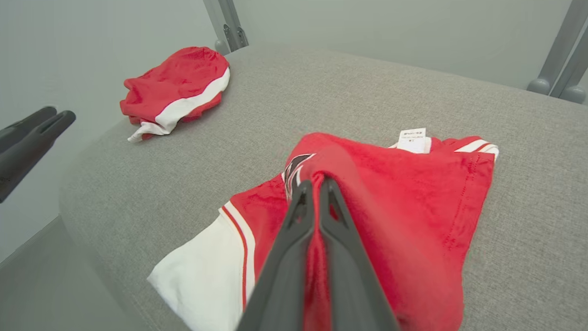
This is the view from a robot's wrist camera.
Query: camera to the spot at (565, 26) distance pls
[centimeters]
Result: 46.7
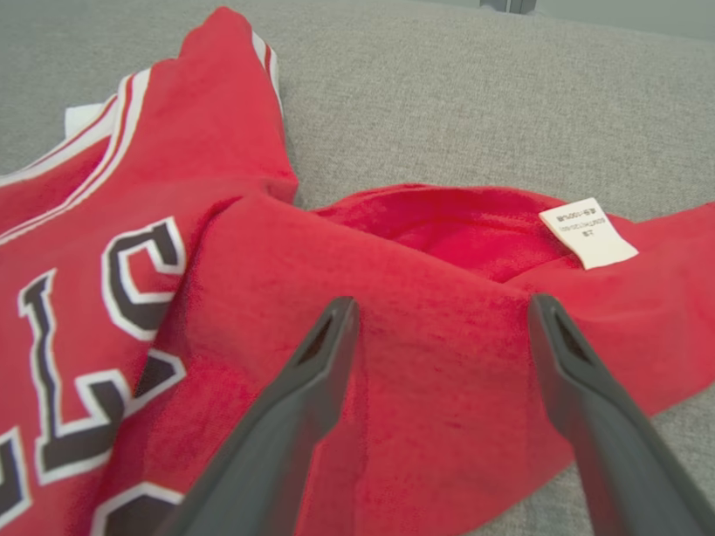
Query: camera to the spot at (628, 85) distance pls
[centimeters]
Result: 22.5
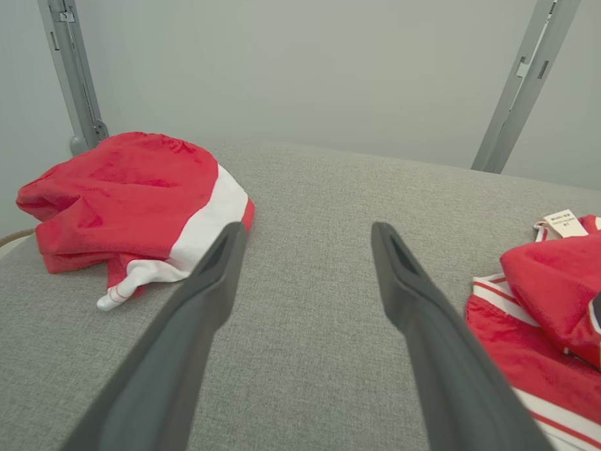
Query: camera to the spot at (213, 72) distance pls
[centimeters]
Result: 71.0
